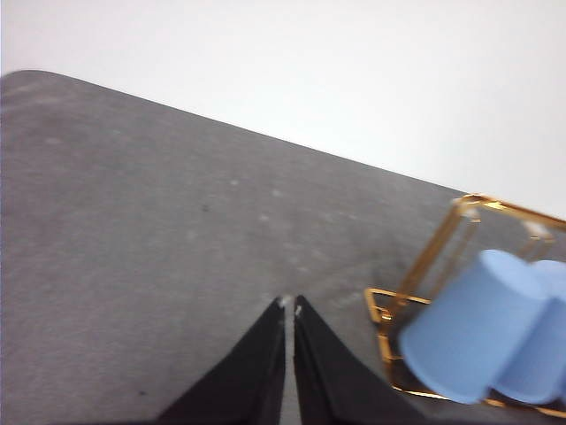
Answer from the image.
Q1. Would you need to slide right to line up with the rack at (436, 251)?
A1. yes

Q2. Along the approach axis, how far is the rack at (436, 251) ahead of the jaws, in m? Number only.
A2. 0.228

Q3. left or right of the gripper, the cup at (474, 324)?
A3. right

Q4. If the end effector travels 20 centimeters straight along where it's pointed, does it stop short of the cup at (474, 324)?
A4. no

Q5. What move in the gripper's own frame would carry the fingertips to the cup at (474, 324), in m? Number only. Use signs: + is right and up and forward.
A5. (0.140, -0.117, 0.154)

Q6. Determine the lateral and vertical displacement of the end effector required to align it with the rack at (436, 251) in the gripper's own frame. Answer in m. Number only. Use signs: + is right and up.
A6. (0.133, -0.091)

